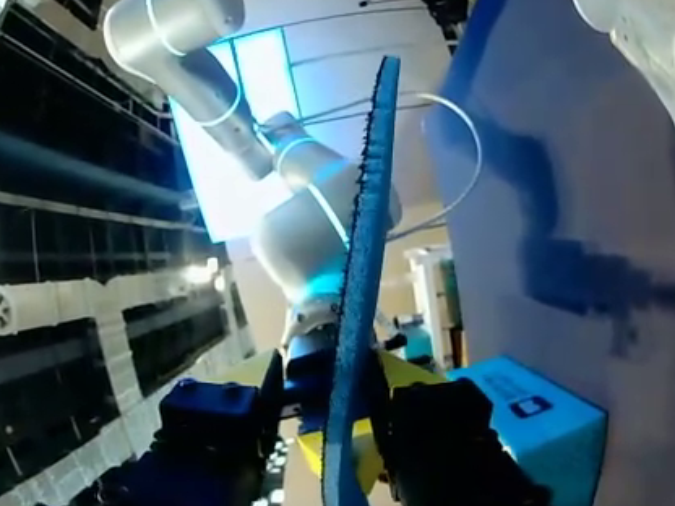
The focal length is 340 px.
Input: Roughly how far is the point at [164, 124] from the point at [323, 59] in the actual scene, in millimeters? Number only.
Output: 4248
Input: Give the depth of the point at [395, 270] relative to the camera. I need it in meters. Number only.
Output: 2.279
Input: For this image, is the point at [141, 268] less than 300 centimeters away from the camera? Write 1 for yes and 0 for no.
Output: 0
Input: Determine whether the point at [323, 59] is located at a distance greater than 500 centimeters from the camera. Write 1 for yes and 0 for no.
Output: 0
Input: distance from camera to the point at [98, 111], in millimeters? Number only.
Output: 3680
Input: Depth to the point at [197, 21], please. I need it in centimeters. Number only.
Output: 31.0
